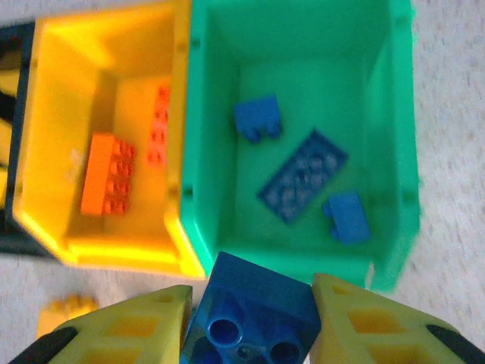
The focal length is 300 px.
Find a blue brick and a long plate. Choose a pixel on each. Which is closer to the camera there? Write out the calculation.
Blue brick: pixel (254, 296), depth ≈ 7.4 cm
Long plate: pixel (302, 176), depth ≈ 20.9 cm
Compare the depths: 7.4 < 20.9
Closer to the camera: blue brick
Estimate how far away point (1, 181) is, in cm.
25.1
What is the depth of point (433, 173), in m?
0.207
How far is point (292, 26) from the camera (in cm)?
19.2
